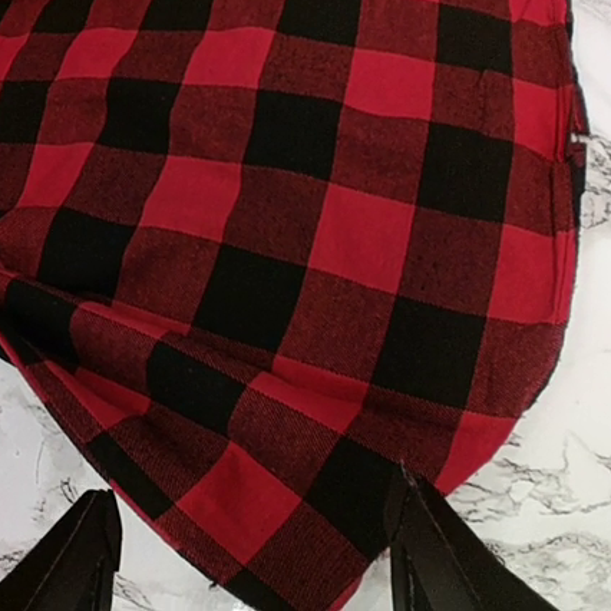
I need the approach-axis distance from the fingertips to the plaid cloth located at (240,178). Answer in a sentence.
The fingertips would come level with the plaid cloth located at (240,178) after a forward move of 5.9 in.

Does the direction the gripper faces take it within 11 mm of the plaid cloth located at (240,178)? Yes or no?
No

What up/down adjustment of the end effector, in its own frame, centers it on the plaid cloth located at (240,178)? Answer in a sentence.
For the arm to point straight at the plaid cloth located at (240,178), its up/down shift in the gripper frame is 1.1 in up.

